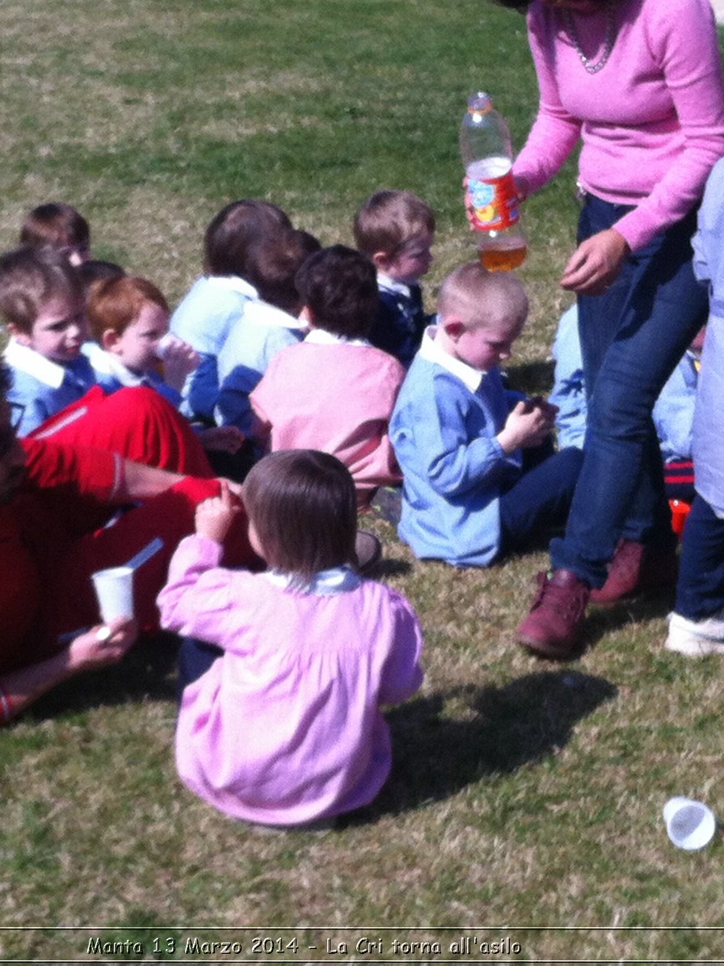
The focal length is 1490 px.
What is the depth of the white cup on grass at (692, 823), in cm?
383.4
